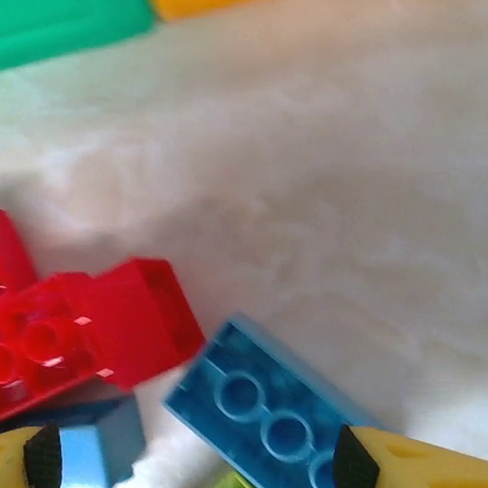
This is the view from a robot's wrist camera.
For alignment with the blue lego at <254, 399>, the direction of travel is right.
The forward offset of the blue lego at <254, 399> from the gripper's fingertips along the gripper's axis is 4 centimetres.
